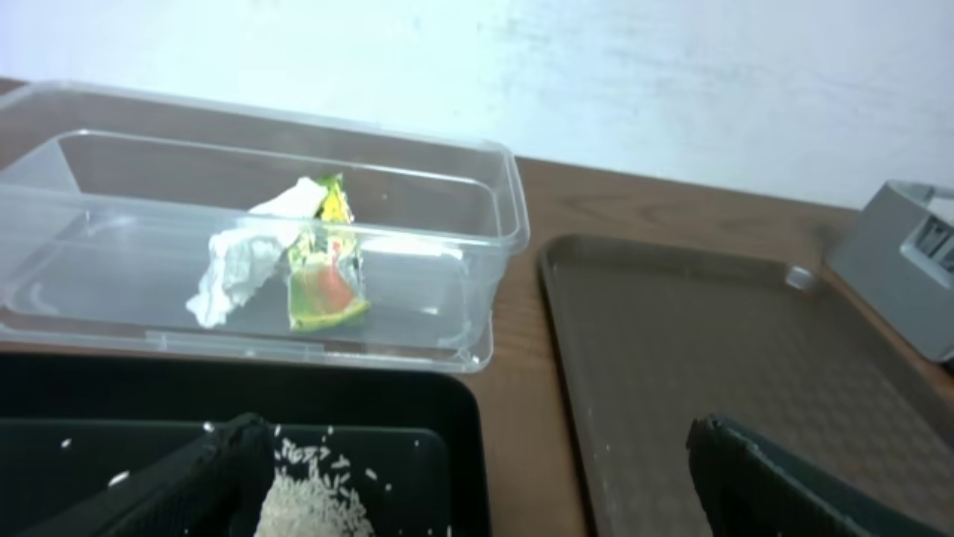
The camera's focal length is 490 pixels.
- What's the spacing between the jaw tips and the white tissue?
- Approx. 0.207 meters
